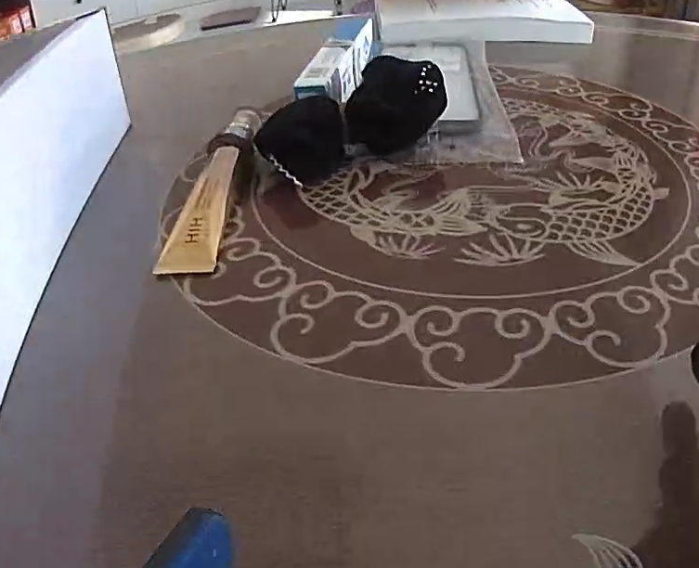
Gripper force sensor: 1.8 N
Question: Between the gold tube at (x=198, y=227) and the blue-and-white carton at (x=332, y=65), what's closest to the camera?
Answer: The gold tube is closest.

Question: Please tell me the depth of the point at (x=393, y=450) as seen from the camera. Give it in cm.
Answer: I'd say 19.2 cm.

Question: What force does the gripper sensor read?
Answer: The gripper force sensor reads 1.8 N.

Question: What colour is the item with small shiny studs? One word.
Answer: Black

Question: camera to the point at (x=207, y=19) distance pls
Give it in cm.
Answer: Roughly 252.9 cm.

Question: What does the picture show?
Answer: A brown tabletop with a fish design holds a tube, a black fabric item, a small carton and a clear plastic bag, with white objects nearby.

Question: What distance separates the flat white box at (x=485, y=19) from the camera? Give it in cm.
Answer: Looks like 48.3 cm.

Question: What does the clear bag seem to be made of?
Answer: Thin plastic

